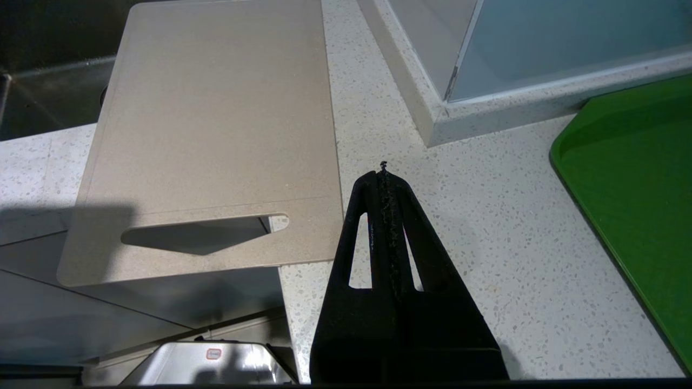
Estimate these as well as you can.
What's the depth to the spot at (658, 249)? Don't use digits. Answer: Thirty centimetres.
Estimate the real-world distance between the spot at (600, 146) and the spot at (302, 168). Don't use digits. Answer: Thirty-one centimetres.
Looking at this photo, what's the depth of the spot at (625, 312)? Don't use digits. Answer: Twenty-seven centimetres.
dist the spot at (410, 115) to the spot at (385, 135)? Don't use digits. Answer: Four centimetres.
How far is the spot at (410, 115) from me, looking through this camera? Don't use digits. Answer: Thirty-nine centimetres.
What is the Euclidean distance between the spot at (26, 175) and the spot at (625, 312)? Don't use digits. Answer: Fifty-seven centimetres.
